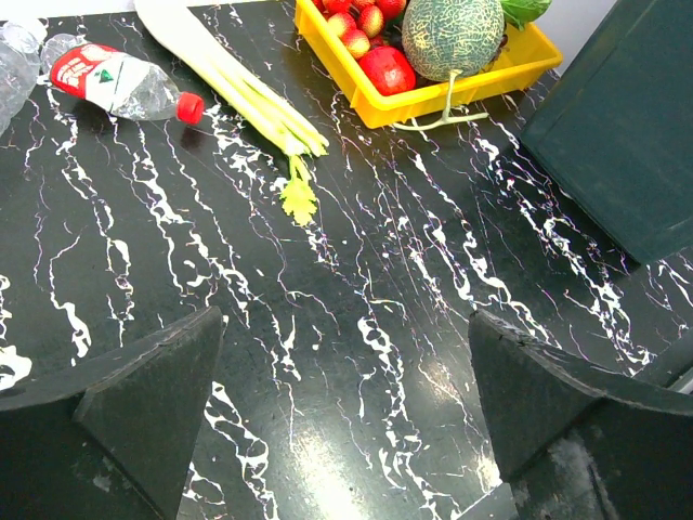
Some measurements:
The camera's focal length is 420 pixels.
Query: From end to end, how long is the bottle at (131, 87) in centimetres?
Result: That's around 17.5 centimeters.
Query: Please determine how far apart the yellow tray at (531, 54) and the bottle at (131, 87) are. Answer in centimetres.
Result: Estimated: 60.3 centimeters.
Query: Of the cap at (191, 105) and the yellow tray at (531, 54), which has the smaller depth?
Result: The cap sits closer.
